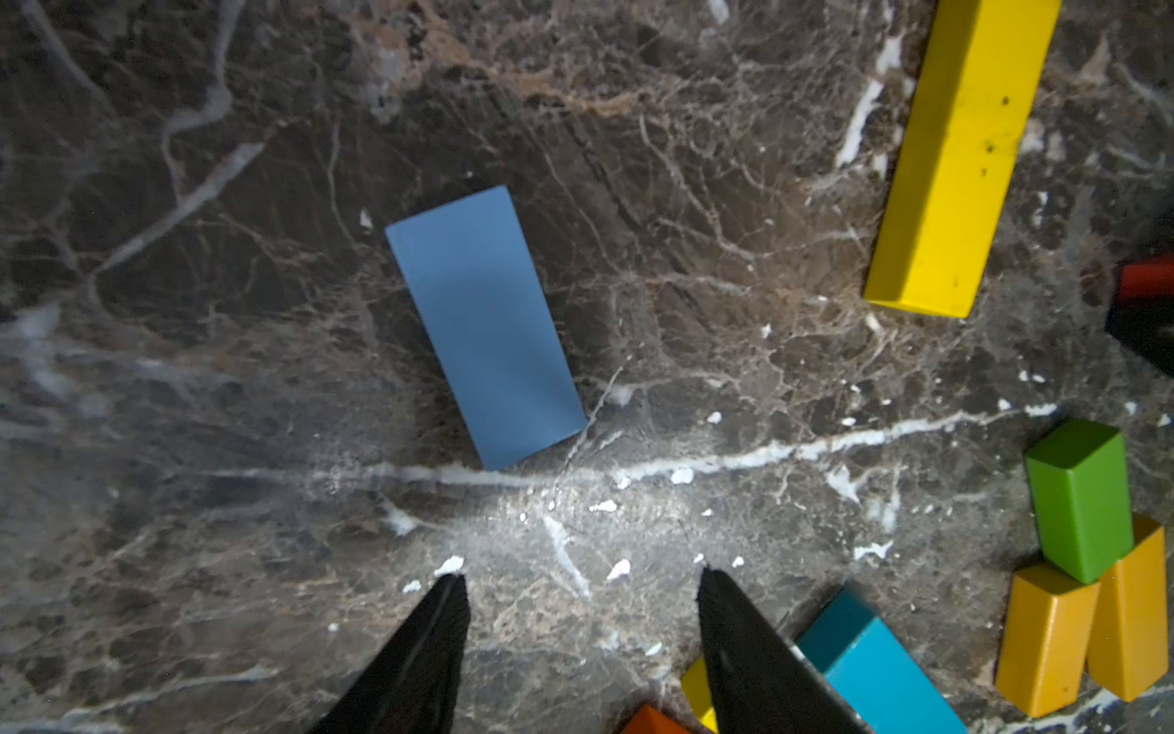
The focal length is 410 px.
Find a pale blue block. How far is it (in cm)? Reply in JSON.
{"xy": [462, 255], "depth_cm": 9.5}
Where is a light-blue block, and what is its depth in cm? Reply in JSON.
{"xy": [850, 646], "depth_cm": 14.8}
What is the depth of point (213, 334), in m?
0.098
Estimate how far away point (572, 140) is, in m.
0.109
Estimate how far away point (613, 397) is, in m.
0.126
